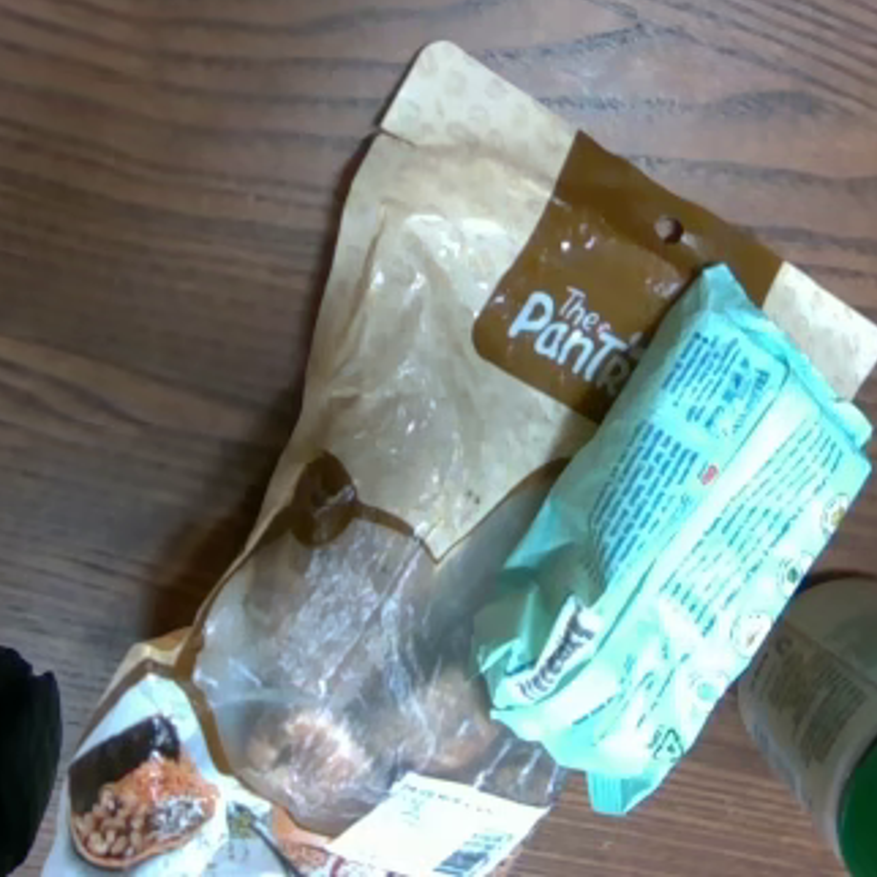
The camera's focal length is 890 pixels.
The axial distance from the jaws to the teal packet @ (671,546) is 105 mm.
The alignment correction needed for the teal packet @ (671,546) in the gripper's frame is 50 mm right and 57 mm down.
